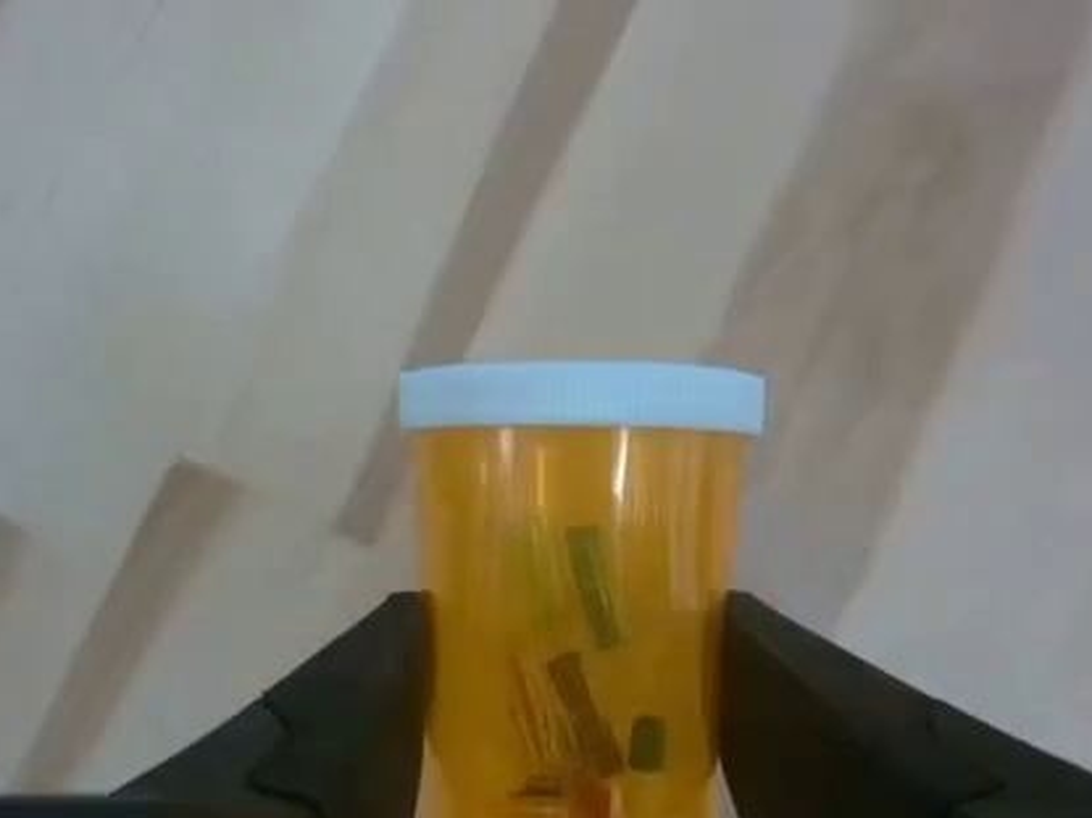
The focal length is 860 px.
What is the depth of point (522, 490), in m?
0.089
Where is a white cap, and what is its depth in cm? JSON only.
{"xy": [511, 393], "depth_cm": 8.8}
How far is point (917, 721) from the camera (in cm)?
6.9
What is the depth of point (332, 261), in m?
0.171
